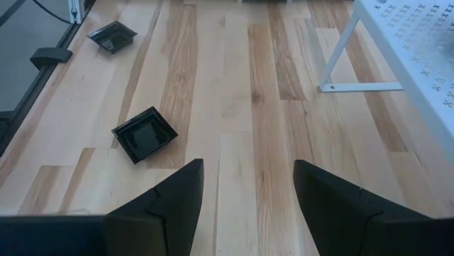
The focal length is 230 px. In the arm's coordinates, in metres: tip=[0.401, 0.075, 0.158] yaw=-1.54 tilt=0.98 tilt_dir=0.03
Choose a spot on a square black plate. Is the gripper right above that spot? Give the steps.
Square black plate: pixel (145, 132)
Where the gripper would land: (235, 238)
Gap right in the image ≈ -0.117 m
Gap up in the image ≈ 0.126 m
Image right, in the arm's axes = (cos(yaw), sin(yaw)) = (cos(-1.54), sin(-1.54)) = (0.031, -1.000)
Image up, in the arm's axes = (-sin(yaw), cos(yaw)) = (1.000, 0.031)
Move = gap right × image right + gap up × image up = -0.117 × (0.031, -1.000) + 0.126 × (1.000, 0.031) = (0.122, 0.121) m
New position = tip + move = (0.401, 0.075) + (0.122, 0.121) = (0.523, 0.196) m
Distance to move = √(0.122² + 0.121²) = 0.172 m
Lined up (within 0.02 m)? 0.172 ≥ 0.02, so no
